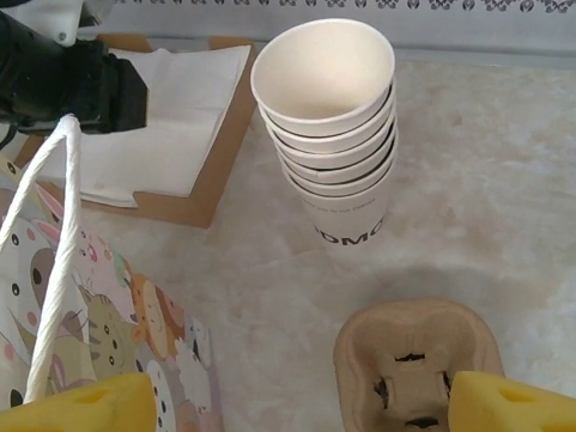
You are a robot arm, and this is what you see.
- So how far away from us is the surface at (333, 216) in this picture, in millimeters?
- ~366 mm.
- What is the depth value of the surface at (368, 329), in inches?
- ~12.7 in.
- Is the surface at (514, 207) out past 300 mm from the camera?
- Yep.
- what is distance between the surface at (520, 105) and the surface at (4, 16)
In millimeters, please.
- ~454 mm.
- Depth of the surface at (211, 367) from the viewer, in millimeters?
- ~389 mm.
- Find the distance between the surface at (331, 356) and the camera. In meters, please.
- ~0.388 m.
